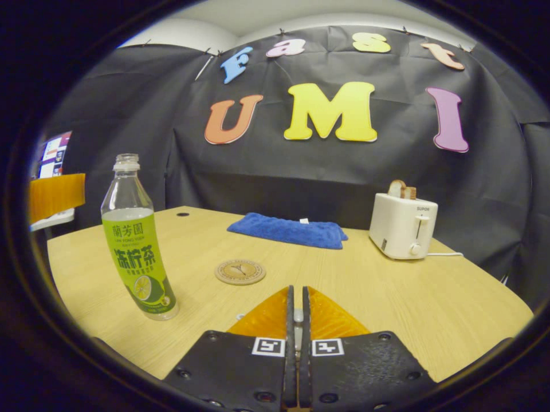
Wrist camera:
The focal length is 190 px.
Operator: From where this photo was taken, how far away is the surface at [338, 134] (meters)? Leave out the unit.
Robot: 0.587
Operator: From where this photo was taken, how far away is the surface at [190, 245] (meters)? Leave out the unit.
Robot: 0.410
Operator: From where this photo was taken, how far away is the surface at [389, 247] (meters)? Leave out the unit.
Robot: 0.356
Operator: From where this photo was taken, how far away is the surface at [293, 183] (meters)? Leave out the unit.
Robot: 0.667
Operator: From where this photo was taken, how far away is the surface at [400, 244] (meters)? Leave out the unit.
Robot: 0.335
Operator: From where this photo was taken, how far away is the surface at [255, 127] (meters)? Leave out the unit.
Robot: 0.730
